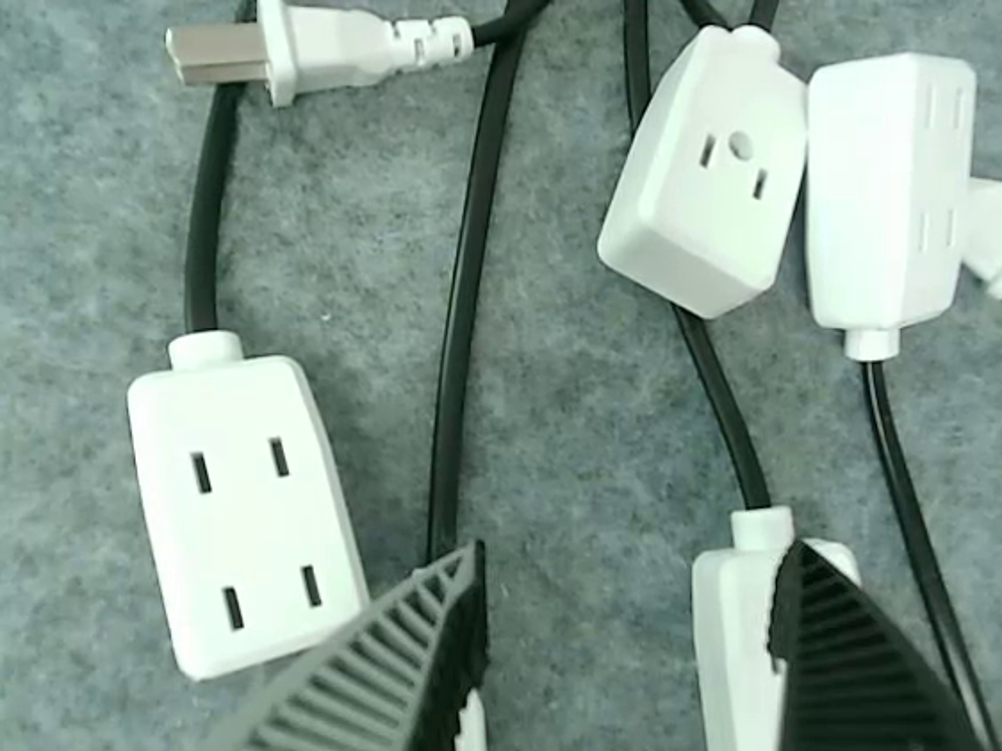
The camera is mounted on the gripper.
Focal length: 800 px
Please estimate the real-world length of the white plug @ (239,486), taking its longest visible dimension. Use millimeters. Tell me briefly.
It measures roughly 55 mm.
